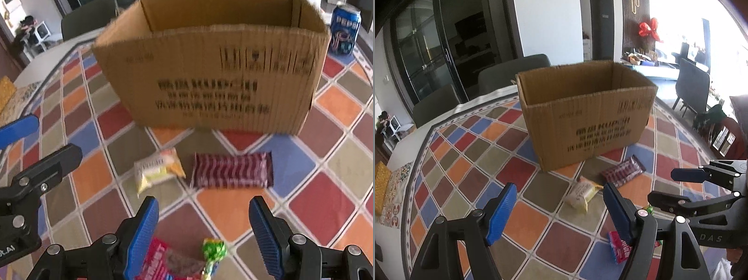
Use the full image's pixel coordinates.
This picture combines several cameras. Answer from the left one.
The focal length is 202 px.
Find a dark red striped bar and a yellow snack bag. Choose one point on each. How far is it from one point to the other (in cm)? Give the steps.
Dark red striped bar: pixel (231, 170), depth ≈ 22.5 cm
Yellow snack bag: pixel (156, 170), depth ≈ 22.0 cm
Gap across the image ≈ 8.4 cm
Depth gap = 22.5 - 22.0 = 0.5 cm
Total distance = √(gap across the image² + depth gap²) = √(8.4² + 0.5²) = 8.4 cm
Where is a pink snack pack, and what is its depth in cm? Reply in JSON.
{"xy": [168, 267], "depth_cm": 17.3}
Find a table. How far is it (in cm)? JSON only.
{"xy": [347, 162], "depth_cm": 21.1}
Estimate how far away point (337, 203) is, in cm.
18.9
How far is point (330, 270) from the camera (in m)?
0.062
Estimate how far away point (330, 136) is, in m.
0.235
